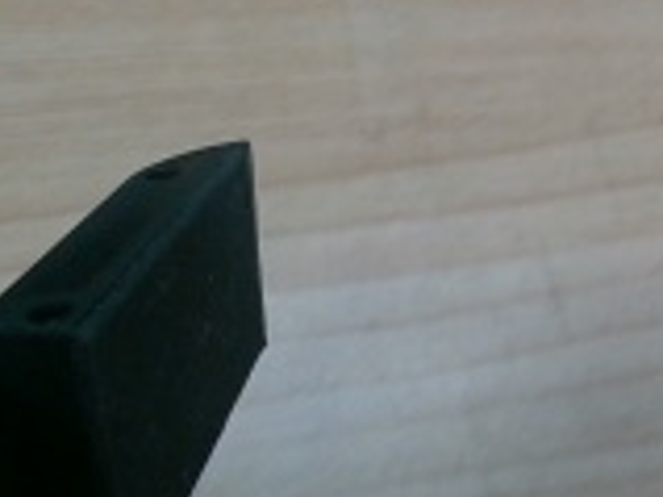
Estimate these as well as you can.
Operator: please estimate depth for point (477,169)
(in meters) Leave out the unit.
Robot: 0.161
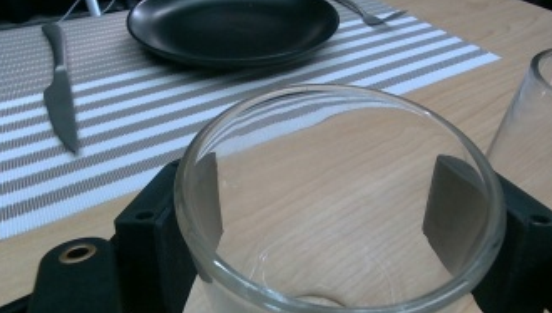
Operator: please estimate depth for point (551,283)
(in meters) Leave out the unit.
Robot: 0.069
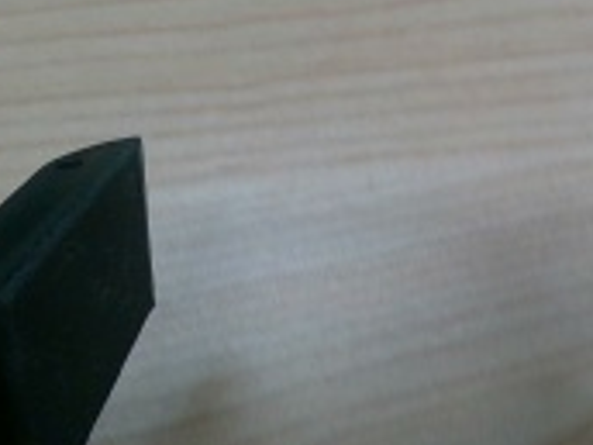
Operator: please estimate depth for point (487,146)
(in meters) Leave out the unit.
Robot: 0.134
